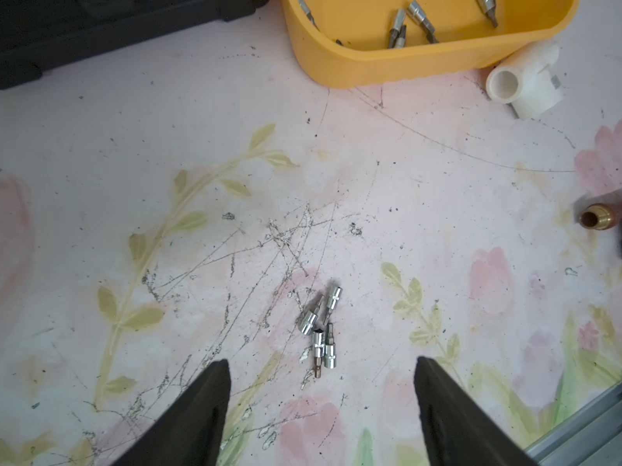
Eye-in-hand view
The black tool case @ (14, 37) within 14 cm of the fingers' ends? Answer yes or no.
no
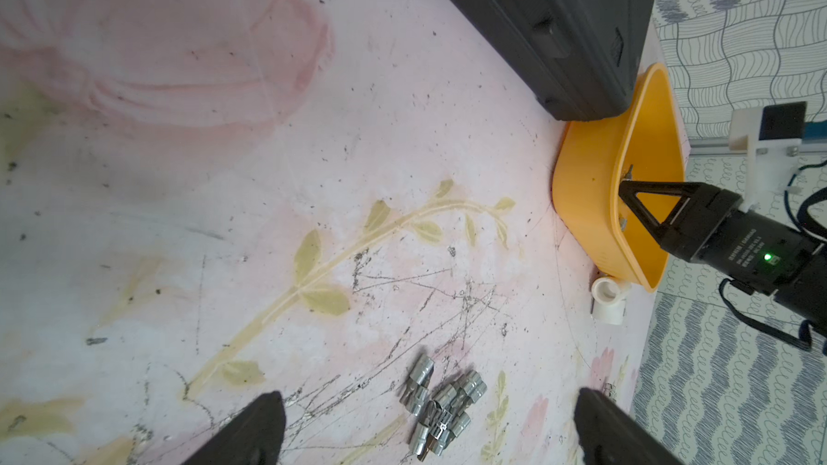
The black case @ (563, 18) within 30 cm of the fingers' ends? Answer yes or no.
yes
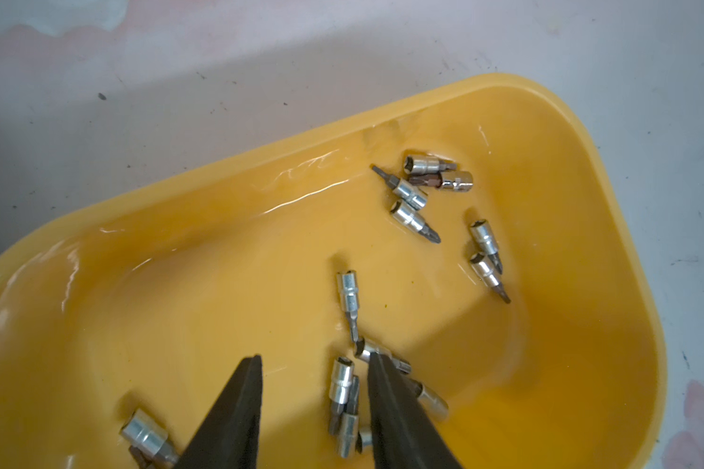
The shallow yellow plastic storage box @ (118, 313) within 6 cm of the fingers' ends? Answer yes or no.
no
